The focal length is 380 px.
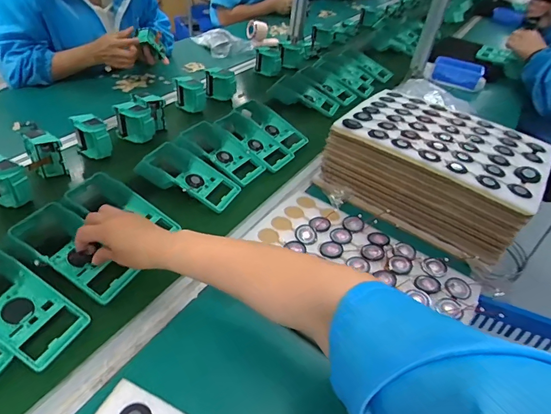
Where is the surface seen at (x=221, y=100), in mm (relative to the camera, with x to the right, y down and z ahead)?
(-146, -284, 1003)

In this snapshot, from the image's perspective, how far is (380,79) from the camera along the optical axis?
1227 millimetres

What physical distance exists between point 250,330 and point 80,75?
90.3cm

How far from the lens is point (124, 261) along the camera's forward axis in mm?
457

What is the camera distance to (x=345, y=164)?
693 millimetres

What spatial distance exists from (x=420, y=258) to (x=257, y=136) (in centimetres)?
42.6

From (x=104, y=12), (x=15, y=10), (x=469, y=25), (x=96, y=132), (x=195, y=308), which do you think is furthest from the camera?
(x=469, y=25)

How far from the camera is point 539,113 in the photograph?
111.3 cm

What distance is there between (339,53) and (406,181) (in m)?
0.795

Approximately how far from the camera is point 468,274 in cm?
61.2

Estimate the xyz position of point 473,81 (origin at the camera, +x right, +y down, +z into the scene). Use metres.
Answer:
(0.604, -0.384, 1.200)

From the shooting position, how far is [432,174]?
0.617m

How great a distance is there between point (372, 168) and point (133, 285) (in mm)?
435

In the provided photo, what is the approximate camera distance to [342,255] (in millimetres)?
593

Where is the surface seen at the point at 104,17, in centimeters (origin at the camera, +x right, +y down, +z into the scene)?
(-46.5, -51.2, 99.2)

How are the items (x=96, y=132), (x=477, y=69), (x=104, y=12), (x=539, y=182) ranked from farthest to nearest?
(x=477, y=69), (x=104, y=12), (x=96, y=132), (x=539, y=182)

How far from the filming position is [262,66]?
1.184 m

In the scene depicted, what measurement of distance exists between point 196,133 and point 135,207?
0.240m

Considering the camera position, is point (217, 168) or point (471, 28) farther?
point (471, 28)

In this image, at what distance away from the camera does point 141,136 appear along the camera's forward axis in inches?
31.11

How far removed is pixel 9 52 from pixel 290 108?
741 millimetres

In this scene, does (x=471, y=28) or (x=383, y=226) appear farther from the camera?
(x=471, y=28)

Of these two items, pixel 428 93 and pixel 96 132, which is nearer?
pixel 96 132
